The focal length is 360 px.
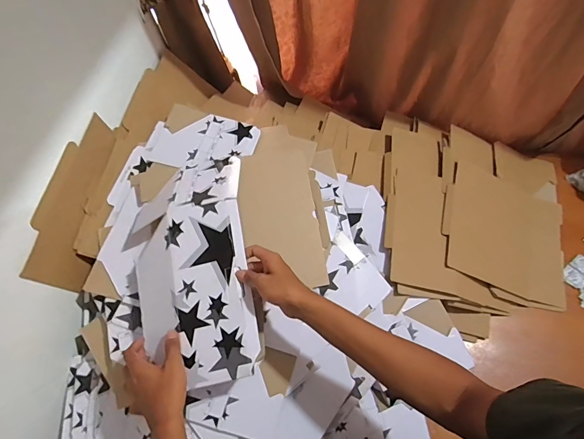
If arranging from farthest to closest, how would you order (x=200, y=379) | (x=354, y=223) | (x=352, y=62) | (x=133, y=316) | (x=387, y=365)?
(x=352, y=62), (x=354, y=223), (x=133, y=316), (x=200, y=379), (x=387, y=365)

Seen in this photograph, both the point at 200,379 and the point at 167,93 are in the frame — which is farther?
the point at 167,93

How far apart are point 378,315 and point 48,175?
63.9 cm

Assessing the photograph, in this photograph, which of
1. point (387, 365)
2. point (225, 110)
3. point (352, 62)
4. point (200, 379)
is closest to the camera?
point (387, 365)

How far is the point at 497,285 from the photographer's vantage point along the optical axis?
754 mm

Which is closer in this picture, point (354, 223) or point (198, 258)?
point (198, 258)

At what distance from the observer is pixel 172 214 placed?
62.1cm

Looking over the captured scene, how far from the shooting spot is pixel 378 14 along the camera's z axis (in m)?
0.702

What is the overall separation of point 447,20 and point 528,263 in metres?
0.554

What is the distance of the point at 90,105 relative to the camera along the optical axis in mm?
724

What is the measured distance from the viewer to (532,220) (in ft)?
2.707

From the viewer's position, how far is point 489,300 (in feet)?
2.416

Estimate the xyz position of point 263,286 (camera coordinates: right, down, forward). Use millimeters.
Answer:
(-39, 95, 515)

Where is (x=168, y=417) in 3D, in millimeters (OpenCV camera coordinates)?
(-157, 253, 476)

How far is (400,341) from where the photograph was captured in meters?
0.481

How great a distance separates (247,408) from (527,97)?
0.862m

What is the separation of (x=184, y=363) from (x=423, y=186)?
23.28 inches

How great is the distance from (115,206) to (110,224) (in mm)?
37

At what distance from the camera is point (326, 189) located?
0.776 m

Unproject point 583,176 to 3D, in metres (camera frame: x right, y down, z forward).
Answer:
(0.746, -0.111, 0.853)

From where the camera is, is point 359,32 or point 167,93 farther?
point 167,93

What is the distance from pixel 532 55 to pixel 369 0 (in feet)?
1.126

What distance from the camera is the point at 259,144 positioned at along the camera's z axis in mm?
777
